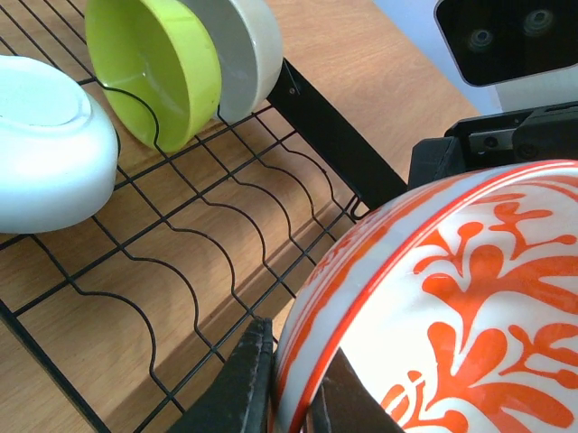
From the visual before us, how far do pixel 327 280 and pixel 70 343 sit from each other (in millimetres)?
205

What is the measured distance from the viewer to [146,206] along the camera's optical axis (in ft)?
0.900

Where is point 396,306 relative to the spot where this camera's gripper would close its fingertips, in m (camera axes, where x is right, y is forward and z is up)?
(0.034, 0.017, 0.004)

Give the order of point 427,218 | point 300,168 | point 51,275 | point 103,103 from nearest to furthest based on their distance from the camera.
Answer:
1. point 427,218
2. point 51,275
3. point 103,103
4. point 300,168

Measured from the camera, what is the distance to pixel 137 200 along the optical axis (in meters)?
0.273

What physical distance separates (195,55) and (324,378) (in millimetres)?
215

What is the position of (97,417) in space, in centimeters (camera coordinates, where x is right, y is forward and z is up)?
(-9.7, 18.2, -10.6)

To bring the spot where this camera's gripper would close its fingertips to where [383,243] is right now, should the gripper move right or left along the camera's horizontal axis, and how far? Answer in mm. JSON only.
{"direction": "right", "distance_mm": 18}

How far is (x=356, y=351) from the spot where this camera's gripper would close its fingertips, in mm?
25

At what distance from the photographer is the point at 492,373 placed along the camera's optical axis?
125 millimetres

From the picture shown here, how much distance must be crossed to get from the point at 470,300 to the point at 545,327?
0.026 meters

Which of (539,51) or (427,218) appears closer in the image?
(427,218)

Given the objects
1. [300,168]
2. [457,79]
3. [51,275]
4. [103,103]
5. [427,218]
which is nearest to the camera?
[427,218]

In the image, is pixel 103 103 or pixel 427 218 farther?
pixel 103 103

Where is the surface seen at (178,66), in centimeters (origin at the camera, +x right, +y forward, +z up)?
(-6.6, 21.4, 9.0)

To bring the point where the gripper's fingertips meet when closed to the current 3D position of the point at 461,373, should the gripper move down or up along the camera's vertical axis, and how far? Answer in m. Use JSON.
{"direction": "down", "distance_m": 0.024}

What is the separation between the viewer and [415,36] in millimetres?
705

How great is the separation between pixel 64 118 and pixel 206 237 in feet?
0.427

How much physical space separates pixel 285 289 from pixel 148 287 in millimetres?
108

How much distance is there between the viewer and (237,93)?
1.011 ft

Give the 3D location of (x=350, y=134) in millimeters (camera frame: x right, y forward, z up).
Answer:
(60, 329, 73)

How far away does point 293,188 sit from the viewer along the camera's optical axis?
35.1 centimetres

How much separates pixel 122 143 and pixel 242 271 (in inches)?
5.64

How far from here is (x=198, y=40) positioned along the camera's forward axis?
0.742 feet

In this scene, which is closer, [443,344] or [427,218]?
[427,218]

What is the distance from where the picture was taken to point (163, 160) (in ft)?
0.982

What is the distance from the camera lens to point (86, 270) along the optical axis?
215 mm
